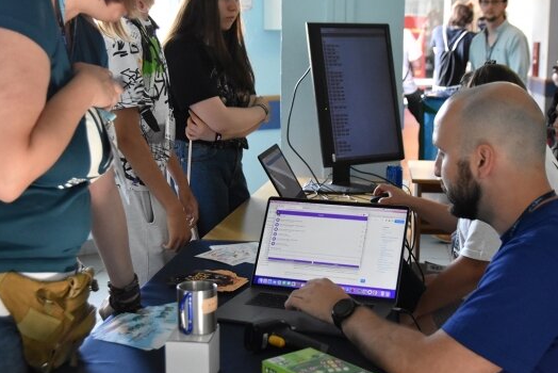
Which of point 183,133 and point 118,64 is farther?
point 183,133

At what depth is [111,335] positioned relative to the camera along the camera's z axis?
1389mm

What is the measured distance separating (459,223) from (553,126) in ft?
3.05

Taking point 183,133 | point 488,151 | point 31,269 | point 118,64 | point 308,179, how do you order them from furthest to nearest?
point 308,179
point 183,133
point 118,64
point 488,151
point 31,269

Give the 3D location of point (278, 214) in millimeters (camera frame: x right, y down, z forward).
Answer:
(-1, 66, 1785)

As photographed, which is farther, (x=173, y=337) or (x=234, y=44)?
(x=234, y=44)

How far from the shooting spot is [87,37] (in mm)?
1432

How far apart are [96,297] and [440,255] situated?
220cm

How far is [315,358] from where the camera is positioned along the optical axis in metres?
1.24

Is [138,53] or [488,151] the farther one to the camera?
[138,53]

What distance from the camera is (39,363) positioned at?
118 cm

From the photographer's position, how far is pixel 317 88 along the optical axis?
251 centimetres

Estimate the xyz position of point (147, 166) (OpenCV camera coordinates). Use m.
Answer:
(-0.36, -0.05, 2.08)

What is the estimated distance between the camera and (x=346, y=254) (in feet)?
5.60

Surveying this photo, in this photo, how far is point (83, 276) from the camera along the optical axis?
122 cm

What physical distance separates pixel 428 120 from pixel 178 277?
15.5ft

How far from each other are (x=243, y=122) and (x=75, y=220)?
139 cm

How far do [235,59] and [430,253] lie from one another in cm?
260

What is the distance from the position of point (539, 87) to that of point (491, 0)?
4536 mm

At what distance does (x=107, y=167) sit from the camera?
1241 mm

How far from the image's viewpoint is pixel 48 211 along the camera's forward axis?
3.73 feet

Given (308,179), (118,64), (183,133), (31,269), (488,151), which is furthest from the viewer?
(308,179)

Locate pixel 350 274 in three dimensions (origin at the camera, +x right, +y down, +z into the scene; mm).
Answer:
(158, 193, 1692)
